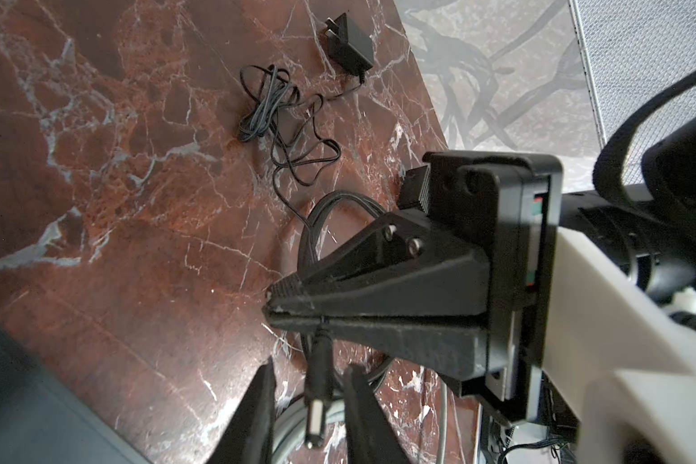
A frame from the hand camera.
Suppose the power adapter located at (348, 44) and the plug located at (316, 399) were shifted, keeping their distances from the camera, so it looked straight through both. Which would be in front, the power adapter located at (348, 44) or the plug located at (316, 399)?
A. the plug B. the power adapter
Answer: A. the plug
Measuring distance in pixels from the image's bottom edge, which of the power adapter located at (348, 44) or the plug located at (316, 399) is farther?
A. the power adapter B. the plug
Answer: A. the power adapter
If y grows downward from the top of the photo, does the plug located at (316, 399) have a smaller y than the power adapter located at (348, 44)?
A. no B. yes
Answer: A. no
